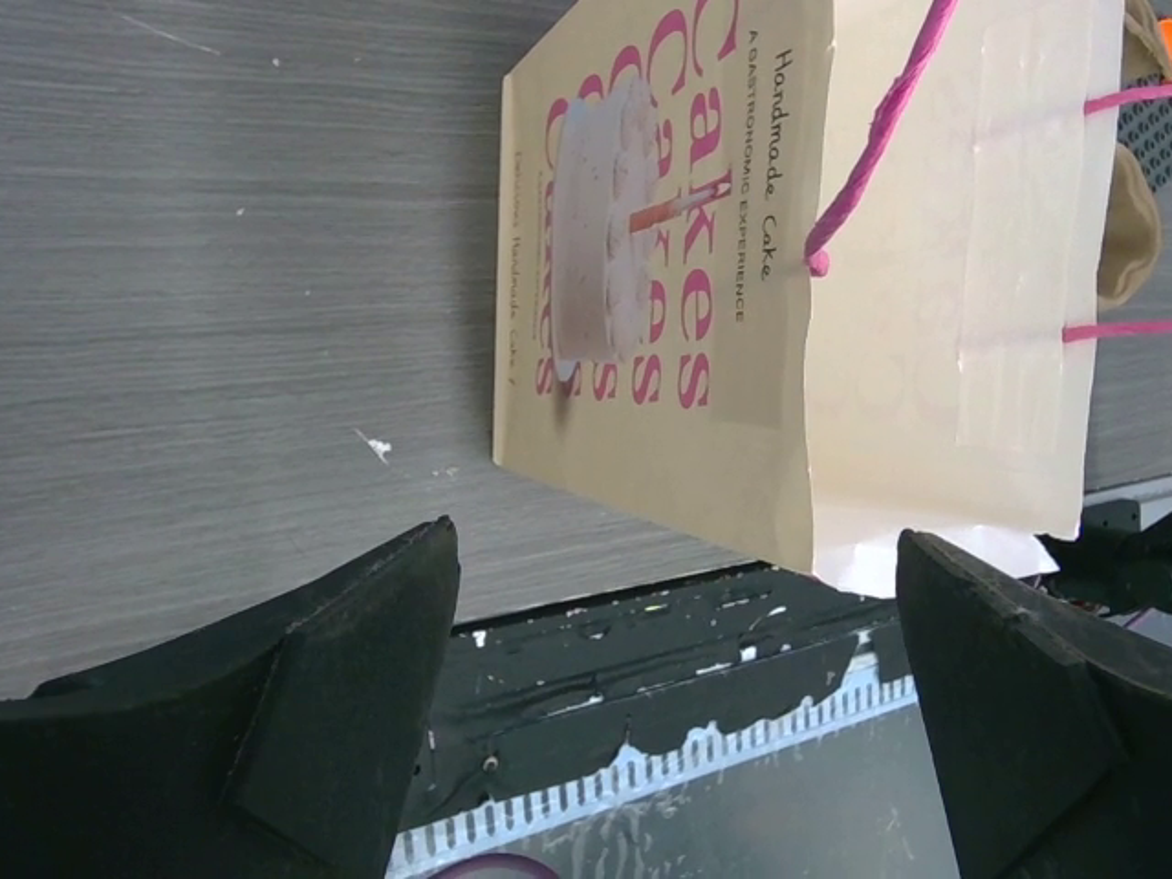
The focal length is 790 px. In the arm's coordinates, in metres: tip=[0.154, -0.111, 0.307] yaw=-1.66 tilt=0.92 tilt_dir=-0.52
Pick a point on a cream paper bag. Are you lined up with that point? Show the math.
Cream paper bag: at (793, 412)
Where the gripper would land, going straight down: (408, 449)
Gap right in the image ≈ 0.050 m
Gap up in the image ≈ 0.023 m
Image right, in the arm's axes = (cos(yaw), sin(yaw)) = (cos(-1.66), sin(-1.66)) = (-0.089, -0.996)
Image up, in the arm's axes = (-sin(yaw), cos(yaw)) = (0.996, -0.089)
Move = gap right × image right + gap up × image up = 0.050 × (-0.089, -0.996) + 0.023 × (0.996, -0.089) = (0.018, -0.052) m
Goal = tip + move = (0.154, -0.111) + (0.018, -0.052) = (0.172, -0.163) m
Distance to move = √(0.018² + (-0.052)²) = 0.055 m
Lined up (within 0.02 m)? 0.055 ≥ 0.02, so no
